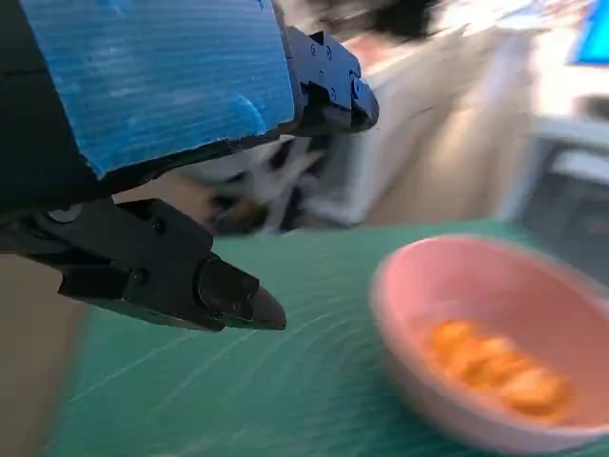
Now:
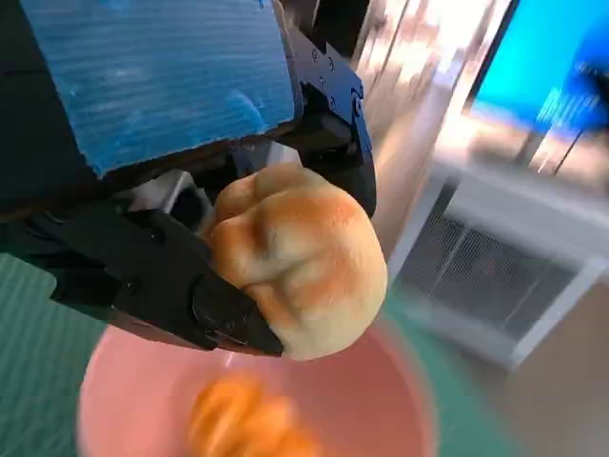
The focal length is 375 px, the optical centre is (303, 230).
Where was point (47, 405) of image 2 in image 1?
[311, 351]
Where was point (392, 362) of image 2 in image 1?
[586, 304]
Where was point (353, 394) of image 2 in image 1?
[549, 333]
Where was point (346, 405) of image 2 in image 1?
[544, 342]
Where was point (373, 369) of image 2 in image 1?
[567, 312]
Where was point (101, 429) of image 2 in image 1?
[404, 353]
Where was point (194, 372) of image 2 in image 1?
[418, 322]
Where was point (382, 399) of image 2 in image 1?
[580, 334]
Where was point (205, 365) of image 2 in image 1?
[422, 317]
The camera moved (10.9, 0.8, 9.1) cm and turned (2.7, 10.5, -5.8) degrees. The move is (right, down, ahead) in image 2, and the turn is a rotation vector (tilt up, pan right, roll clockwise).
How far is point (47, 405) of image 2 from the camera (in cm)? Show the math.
Match in image 1: (311, 351)
Lens distortion: small
Without the rotation = (311, 351) rotated by (-2.7, -10.5, 5.8) degrees = (228, 370)
Disparity in x = 228 - 47 = 181 px
Pixels from centre = 228 - 303 = -75 px
Depth = (focal length · move right - pixels from centre · move ahead) / disparity = (375 · 10.9 - (-75) · 9.1) / 181 = (4087.5 - (-682.5)) / 181 = 4770 / 181 = 26.4 cm
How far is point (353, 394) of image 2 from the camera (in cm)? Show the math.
Match in image 1: (549, 333)
Lens distortion: small
Without the rotation = (549, 333) rotated by (-2.7, -10.5, 5.8) degrees = (452, 361)
Disparity in x = 452 - 353 = 99 px
Pixels from centre = 452 - 303 = 149 px
Depth = (focal length · move right - pixels from centre · move ahead) / disparity = (375 · 10.9 - 149 · 9.1) / 99 = (4087.5 - 1355.9) / 99 = 2731.6 / 99 = 27.6 cm
